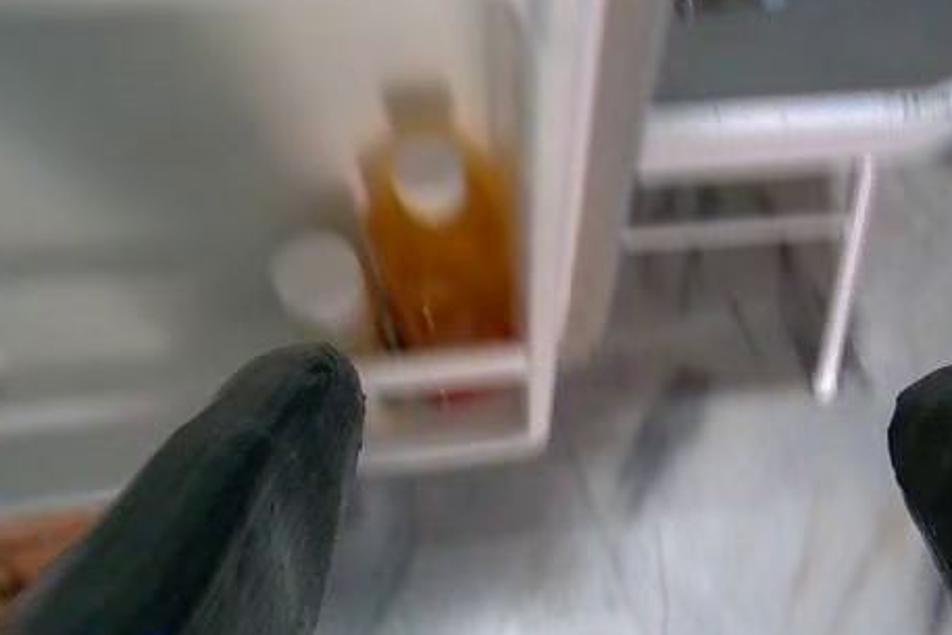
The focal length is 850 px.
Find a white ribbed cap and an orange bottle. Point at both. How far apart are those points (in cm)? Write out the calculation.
White ribbed cap: at (430, 163), depth ≈ 33.1 cm
Orange bottle: at (438, 219), depth ≈ 34.0 cm
Difference in the image plane ≈ 2.1 cm
Depth difference = 34.0 - 33.1 = 0.9 cm
Straight-line distance = √(difference in the image plane² + depth difference²) = √(2.1² + 0.9²) = 2.3 cm
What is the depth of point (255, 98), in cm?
32.7
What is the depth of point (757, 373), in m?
0.857
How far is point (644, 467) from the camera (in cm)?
81.4
